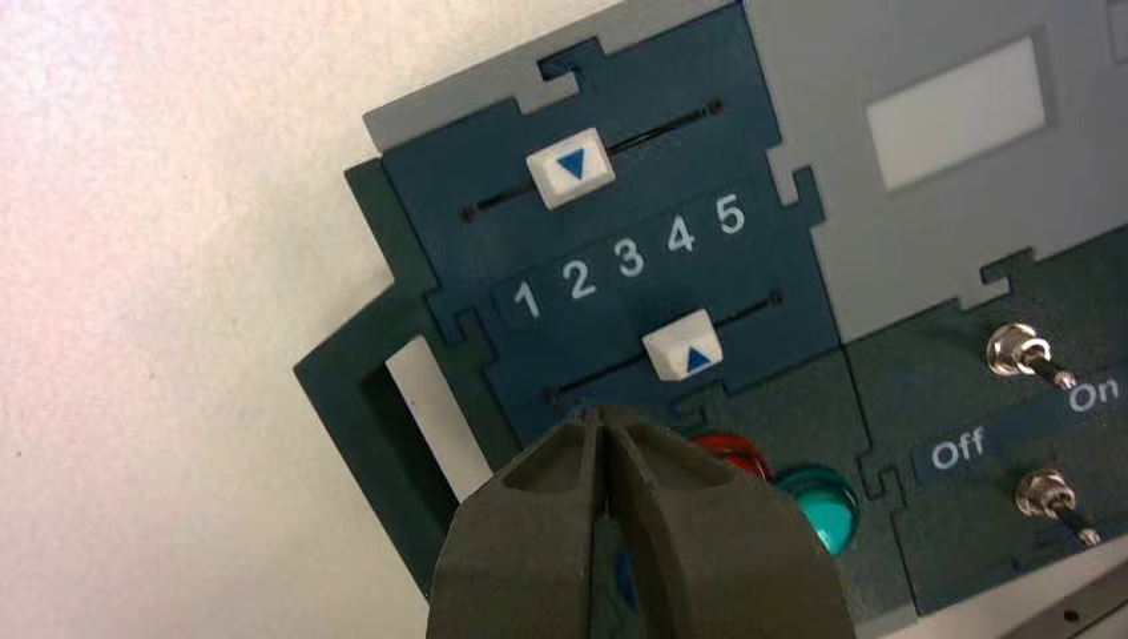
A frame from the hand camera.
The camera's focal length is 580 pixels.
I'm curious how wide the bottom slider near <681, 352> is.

roughly 1.8 cm

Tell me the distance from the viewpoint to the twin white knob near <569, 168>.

roughly 13.6 cm

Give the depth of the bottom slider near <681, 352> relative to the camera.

roughly 15.2 cm

